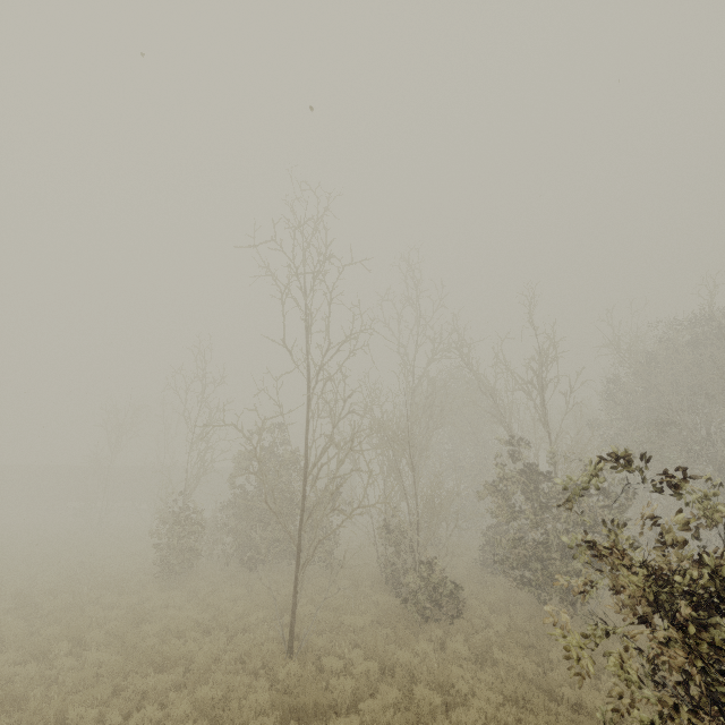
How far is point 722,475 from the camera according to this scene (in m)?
16.9

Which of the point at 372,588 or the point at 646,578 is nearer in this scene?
the point at 646,578

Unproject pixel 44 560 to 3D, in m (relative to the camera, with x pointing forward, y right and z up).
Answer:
(18.20, -15.96, -9.93)

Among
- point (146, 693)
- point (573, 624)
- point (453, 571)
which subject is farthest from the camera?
point (453, 571)

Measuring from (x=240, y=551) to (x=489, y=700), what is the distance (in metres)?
14.8

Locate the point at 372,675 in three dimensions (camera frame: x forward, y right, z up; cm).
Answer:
(846, 22, -731)

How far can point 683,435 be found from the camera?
18.2 meters

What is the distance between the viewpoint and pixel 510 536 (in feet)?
40.7

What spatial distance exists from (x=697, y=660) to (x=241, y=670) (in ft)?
32.8

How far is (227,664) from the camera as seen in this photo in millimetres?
9312

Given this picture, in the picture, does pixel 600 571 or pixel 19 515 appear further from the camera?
pixel 19 515

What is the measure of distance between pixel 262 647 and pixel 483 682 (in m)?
5.58

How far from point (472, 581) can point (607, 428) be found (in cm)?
1292

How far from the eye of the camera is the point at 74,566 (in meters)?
17.4

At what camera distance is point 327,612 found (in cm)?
1186

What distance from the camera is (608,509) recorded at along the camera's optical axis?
37.3ft

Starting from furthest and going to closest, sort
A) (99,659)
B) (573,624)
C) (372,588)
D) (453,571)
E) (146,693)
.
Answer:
(453,571) → (372,588) → (573,624) → (99,659) → (146,693)

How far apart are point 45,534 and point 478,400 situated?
3499 cm

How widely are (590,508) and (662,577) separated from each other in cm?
971

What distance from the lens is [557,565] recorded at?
37.1 ft

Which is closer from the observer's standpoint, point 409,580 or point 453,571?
point 409,580
